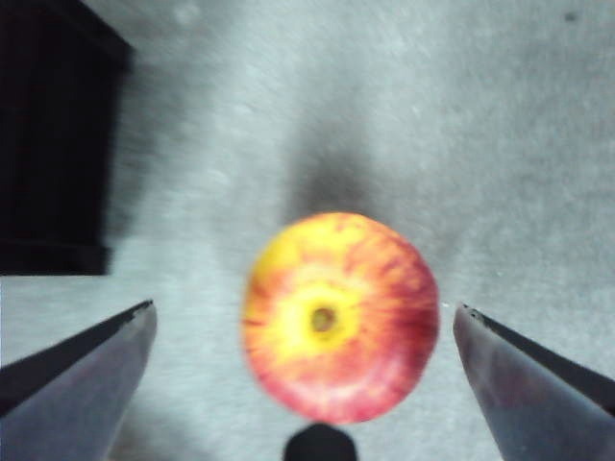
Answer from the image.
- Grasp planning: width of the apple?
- 65 mm
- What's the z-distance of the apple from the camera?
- 139 mm
